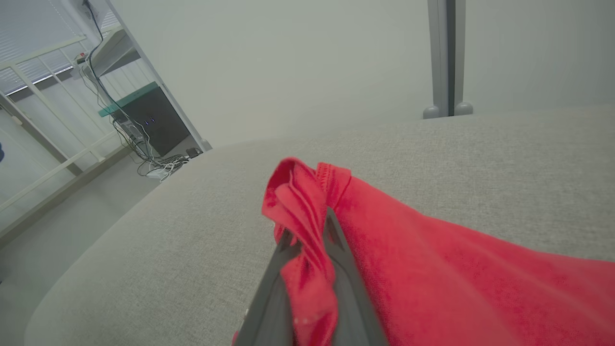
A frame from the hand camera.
How far is pixel 44,216 located from pixel 491,92? (in cm)
Answer: 297.6 cm.
Could you check if pixel 456,178 is closer to the camera than 40 cm?
Answer: Yes.
Estimate the camera's range to pixel 153,127. (in cm)
Answer: 176.3 cm.
